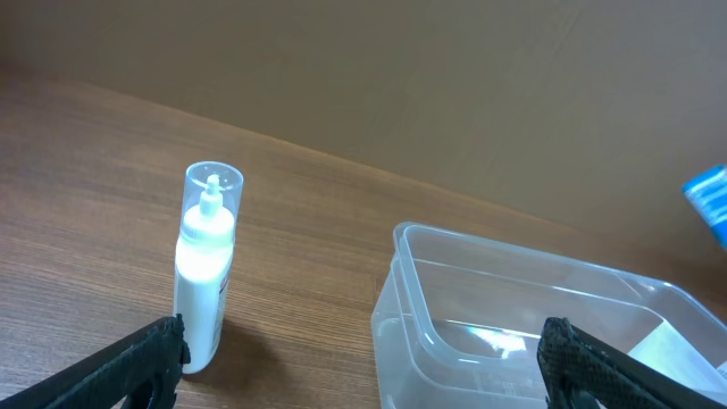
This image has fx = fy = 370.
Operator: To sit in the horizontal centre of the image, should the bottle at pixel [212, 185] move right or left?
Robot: right
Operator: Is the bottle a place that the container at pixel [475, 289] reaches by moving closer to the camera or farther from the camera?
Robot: closer
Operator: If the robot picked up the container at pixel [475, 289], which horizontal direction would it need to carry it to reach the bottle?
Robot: left
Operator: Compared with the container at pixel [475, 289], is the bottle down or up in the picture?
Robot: up
